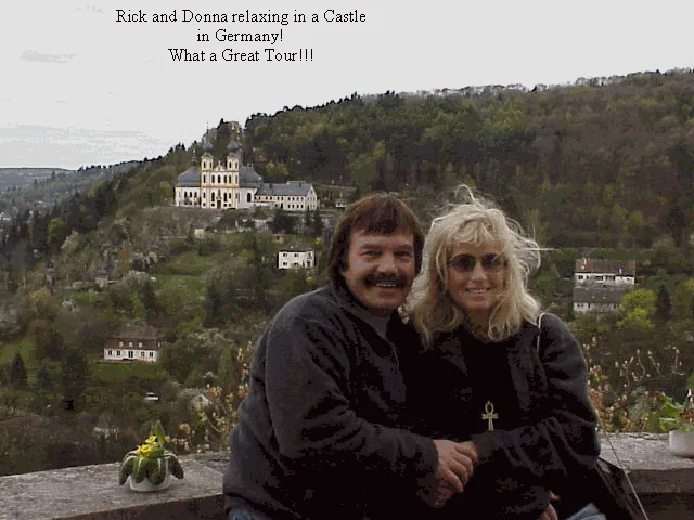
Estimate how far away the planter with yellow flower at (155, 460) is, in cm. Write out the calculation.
Edge pixels: (119, 484), (177, 455)
Actual span: about 12.7 cm
Span in pixels = sqrt((177 - 119)^2 + (484 - 455)^2) = 65 px
Focal length: about 880 px
Depth = focal length * actual span / span in pixels = 880 * 12.7 / 65 = 171.9 cm
